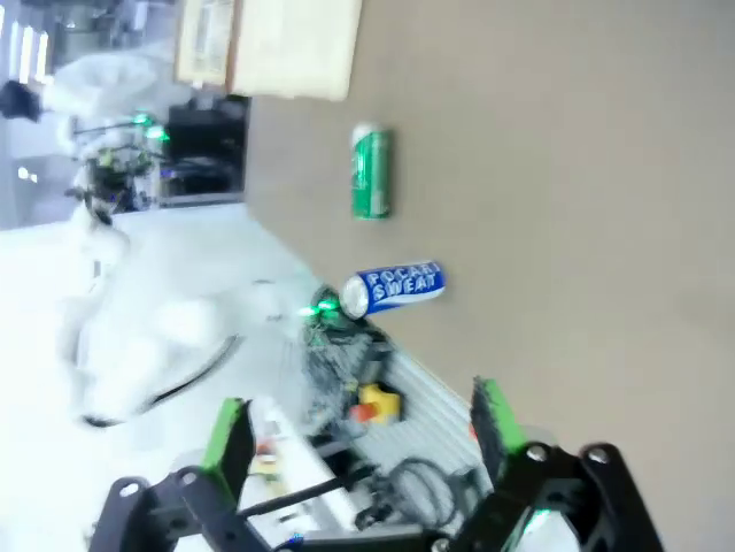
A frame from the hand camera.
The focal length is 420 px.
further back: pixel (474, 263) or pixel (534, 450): Pixel (474, 263)
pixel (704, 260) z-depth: 27 centimetres
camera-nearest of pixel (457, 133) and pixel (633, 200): Pixel (633, 200)
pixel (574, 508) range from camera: 9 centimetres
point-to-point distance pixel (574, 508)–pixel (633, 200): 33 centimetres
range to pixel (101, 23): 446 centimetres
